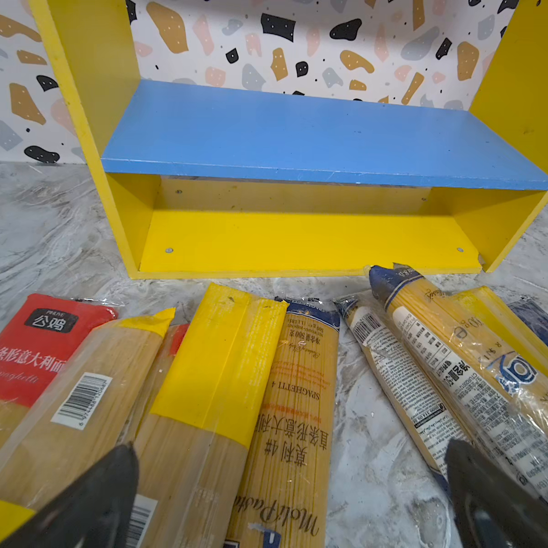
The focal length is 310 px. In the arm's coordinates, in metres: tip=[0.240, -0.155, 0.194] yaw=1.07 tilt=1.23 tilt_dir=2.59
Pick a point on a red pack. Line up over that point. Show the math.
Red pack: at (42, 335)
Where the gripper would land: (257, 540)
Error right in the image: about -0.205 m
Error up in the image: about 0.140 m
Image right, in the arm's axes = (cos(yaw), sin(yaw)) = (cos(1.07), sin(1.07)) = (0.480, 0.877)
Image up, in the arm's axes = (-sin(yaw), cos(yaw)) = (-0.877, 0.480)
Move = error right * image right + error up * image up = -0.205 * (0.480, 0.877) + 0.140 * (-0.877, 0.480) = (-0.221, -0.113) m
Target = tip + move = (0.240, -0.155) + (-0.221, -0.113) = (0.019, -0.268) m
Distance to move = sqrt((-0.221)^2 + (-0.113)^2) = 0.248 m
Lined up before moving (within 0.02 m)? 0.248 >= 0.02, so no
